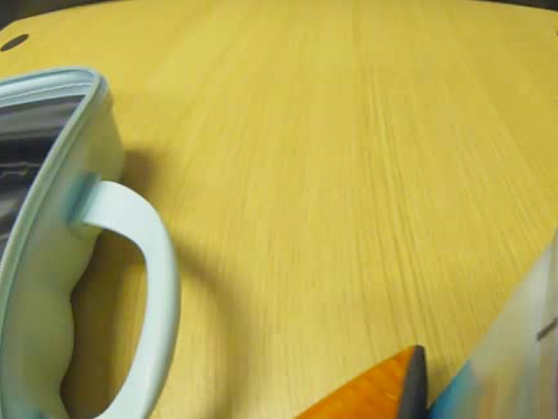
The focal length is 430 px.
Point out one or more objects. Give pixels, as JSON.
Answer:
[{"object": "white squeeze tube", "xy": [510, 372]}]

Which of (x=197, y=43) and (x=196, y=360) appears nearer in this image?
(x=196, y=360)

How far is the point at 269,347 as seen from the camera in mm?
183

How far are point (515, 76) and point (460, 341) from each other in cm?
30.6

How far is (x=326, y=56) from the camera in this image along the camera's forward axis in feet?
1.22

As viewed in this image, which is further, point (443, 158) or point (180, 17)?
point (180, 17)

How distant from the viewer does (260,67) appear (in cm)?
36.5

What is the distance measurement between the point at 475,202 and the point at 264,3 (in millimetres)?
430

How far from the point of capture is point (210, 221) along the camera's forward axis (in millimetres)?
241

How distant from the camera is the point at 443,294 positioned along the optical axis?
0.19 m

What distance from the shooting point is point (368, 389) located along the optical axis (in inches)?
4.61

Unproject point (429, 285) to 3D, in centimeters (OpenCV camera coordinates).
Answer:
(7.2, 4.3, 19.3)

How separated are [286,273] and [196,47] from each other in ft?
1.03

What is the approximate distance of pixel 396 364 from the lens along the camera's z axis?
13.2 centimetres

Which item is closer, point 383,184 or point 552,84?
point 383,184

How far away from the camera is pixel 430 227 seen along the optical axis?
21.8 cm

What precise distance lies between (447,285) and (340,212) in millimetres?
76

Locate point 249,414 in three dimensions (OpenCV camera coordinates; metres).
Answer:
(-0.023, 0.096, 0.162)
